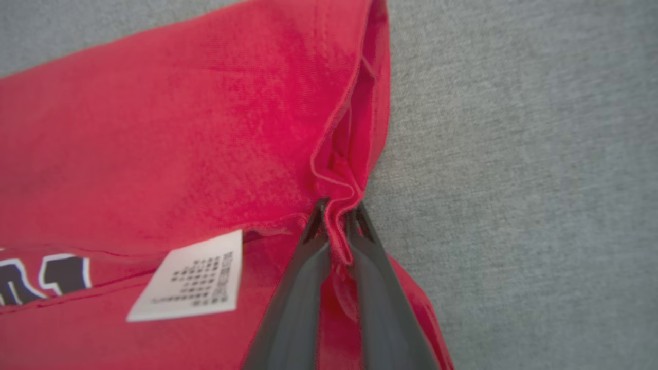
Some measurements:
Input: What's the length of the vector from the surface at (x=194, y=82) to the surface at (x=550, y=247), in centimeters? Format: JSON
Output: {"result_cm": 13.9}
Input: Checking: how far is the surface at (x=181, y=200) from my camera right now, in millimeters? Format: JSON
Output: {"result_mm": 91}
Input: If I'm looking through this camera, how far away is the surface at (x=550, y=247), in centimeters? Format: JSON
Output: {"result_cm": 8.8}
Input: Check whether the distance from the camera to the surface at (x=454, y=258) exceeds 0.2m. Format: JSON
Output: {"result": false}
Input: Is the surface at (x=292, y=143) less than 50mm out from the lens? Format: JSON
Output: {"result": false}
